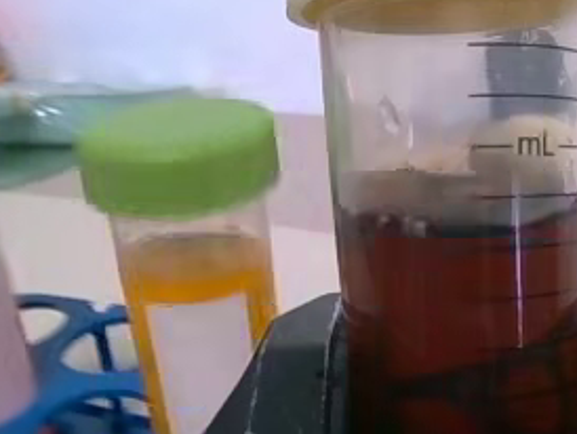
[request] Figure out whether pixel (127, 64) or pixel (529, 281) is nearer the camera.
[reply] pixel (529, 281)
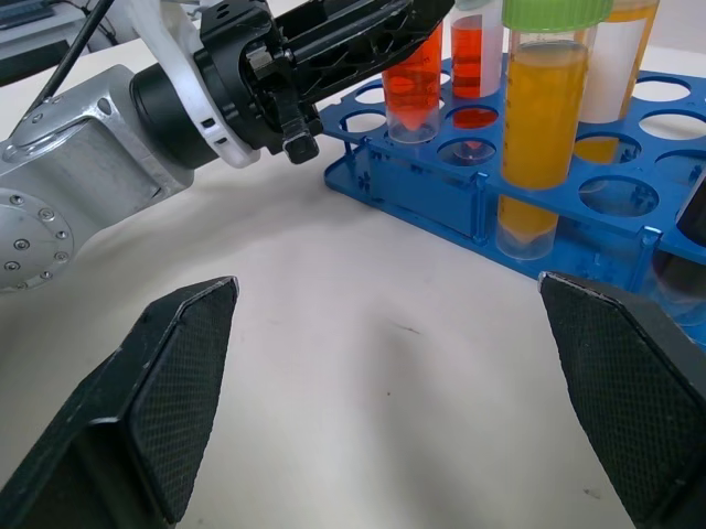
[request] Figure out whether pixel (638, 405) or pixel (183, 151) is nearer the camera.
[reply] pixel (638, 405)
